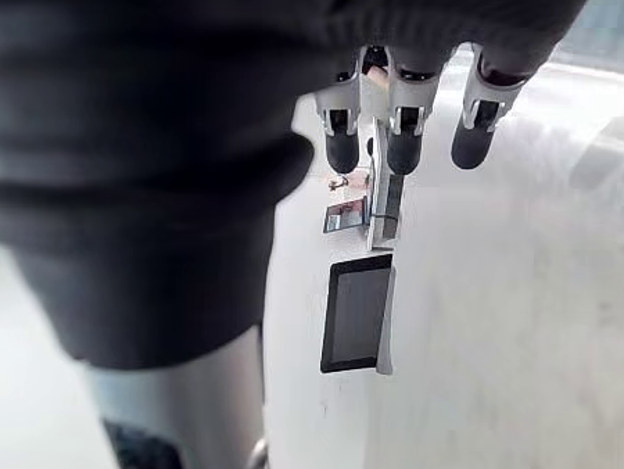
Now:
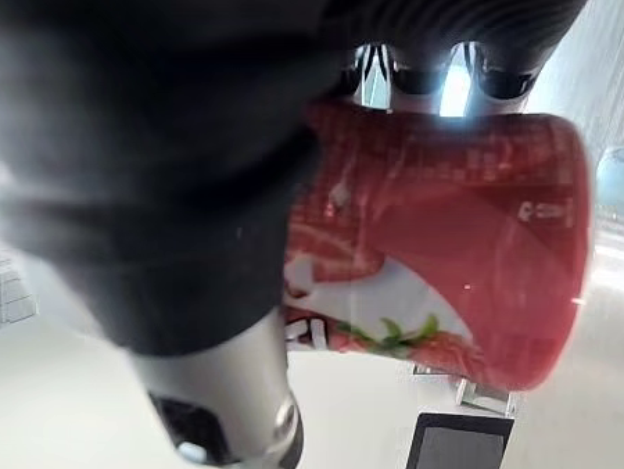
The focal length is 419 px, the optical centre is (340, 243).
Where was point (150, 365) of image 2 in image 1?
on the gripper
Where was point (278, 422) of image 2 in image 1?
on the gripper
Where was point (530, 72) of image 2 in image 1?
on the gripper
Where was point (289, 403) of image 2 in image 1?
on the gripper
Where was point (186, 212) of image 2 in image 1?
on the gripper
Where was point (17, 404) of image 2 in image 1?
out of view
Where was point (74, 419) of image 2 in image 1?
out of view
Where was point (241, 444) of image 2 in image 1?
on the gripper
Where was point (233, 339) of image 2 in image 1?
on the gripper
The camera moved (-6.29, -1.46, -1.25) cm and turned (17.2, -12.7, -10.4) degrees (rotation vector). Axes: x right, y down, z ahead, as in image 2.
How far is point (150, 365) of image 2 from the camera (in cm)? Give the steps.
Same point in image 1: it moves with the camera, so can't triangulate
Estimated depth: about 6.7 cm
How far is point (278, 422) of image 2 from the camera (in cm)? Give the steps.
Same point in image 1: it moves with the camera, so can't triangulate
Estimated depth: about 8.1 cm
